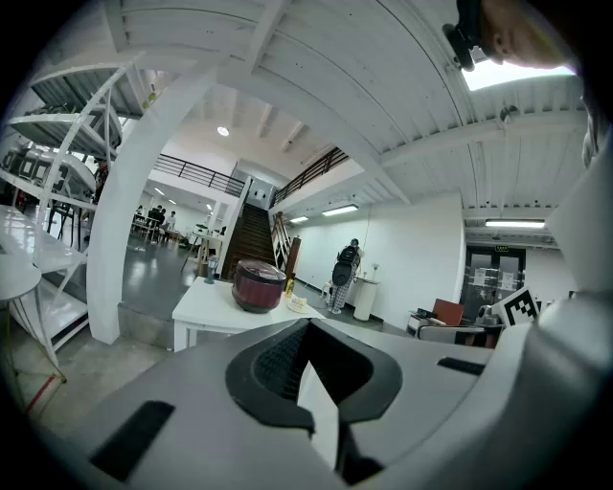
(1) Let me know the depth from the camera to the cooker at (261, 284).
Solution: Roughly 0.63 metres from the viewpoint.
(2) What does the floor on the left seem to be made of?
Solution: It seems to be made of concrete.
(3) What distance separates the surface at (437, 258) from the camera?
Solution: Depth: 1.93 metres.
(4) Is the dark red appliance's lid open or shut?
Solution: Its lid is shut.
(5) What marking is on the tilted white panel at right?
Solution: Black and white squares
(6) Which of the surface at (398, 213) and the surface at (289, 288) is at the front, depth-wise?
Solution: That would be the surface at (289, 288).
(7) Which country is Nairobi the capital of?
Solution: Kenya
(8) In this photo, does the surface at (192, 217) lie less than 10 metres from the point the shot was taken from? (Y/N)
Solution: Y
